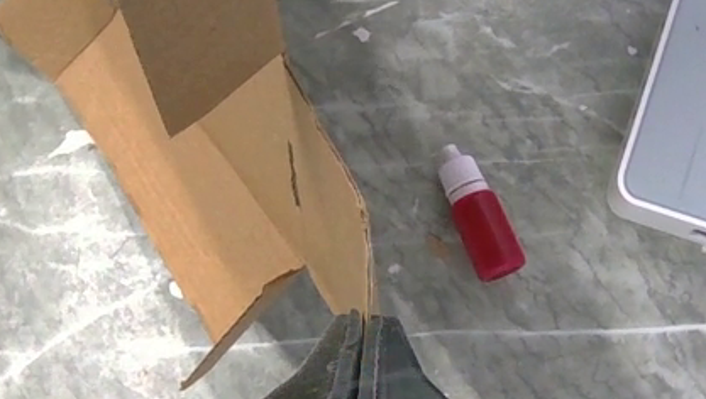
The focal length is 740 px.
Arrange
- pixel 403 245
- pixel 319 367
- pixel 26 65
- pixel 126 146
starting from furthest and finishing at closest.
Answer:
pixel 26 65 → pixel 126 146 → pixel 403 245 → pixel 319 367

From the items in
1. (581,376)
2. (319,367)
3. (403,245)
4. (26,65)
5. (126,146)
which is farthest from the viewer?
(26,65)

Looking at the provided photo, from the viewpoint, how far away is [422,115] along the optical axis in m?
0.329

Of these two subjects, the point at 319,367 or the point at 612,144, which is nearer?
the point at 319,367

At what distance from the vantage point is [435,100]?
0.330 meters

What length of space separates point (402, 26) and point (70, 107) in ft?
0.520

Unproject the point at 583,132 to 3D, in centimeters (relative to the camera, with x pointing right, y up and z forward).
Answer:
(10.1, 2.9, 31.7)

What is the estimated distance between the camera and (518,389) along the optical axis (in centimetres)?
29.1

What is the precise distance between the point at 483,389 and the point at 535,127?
11.6 cm

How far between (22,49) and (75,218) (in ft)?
0.283

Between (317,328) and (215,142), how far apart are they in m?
0.087

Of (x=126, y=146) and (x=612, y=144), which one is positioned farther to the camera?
(x=126, y=146)

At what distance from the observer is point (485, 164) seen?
319 millimetres

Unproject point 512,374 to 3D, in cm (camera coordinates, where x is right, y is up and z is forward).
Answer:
(6.5, -7.2, 29.3)

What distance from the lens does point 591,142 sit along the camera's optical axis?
316mm

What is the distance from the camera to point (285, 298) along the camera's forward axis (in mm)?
313

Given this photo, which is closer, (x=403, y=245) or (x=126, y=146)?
(x=403, y=245)

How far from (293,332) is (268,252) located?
0.038 m

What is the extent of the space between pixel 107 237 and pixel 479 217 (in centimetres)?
16.5

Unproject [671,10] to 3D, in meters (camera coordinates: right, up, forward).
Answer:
(0.134, 0.079, 0.305)

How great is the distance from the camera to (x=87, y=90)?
350 millimetres

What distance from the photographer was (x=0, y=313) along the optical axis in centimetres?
32.9

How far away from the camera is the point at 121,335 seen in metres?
0.319
